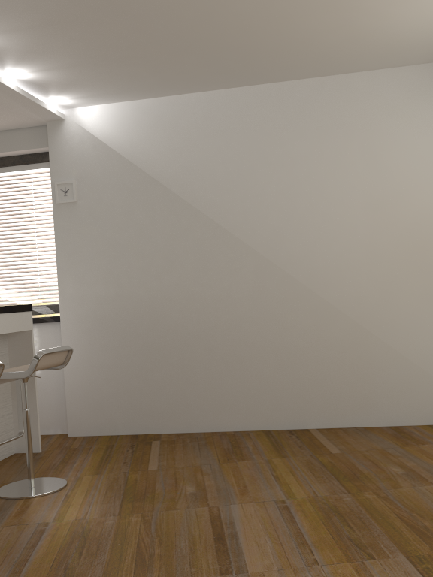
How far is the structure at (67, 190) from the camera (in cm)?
559.5
